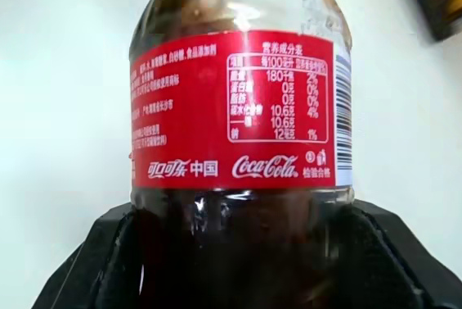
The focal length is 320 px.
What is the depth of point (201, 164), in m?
0.070
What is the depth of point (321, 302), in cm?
7.3
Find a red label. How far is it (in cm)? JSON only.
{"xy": [234, 108], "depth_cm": 6.8}
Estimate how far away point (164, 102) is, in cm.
7.4
